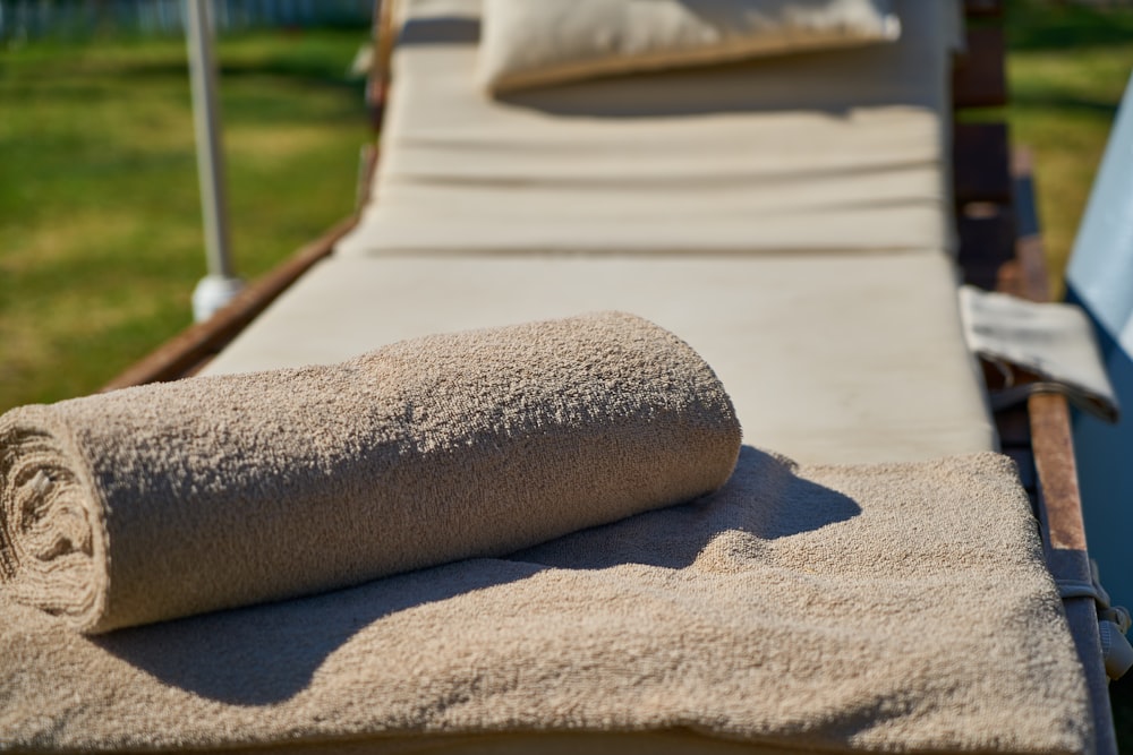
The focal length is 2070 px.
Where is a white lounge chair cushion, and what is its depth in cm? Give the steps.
Pixel: (733, 312)
Edges: (291, 290), (971, 363)
Apparent span = √((971 - 291)² + (363 - 290)²) = 684 px
Physical span ≈ 58.0 cm
Distance from the camera = focal length · physical span / apparent span = 2070 · 58.0 / 684 = 175.5 cm
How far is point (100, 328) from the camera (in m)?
2.53
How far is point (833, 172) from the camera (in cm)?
211.8
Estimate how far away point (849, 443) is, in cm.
151.7
